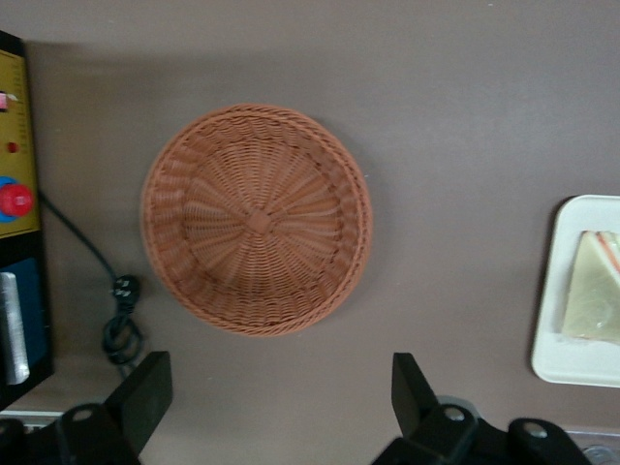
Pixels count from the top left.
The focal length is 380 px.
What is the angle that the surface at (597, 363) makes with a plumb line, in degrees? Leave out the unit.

90

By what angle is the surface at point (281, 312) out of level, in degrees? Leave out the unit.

61

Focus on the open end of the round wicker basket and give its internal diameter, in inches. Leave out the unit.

11

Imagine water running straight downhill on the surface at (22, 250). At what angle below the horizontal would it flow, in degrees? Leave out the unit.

85

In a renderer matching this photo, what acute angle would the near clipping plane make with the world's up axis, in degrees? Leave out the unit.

79

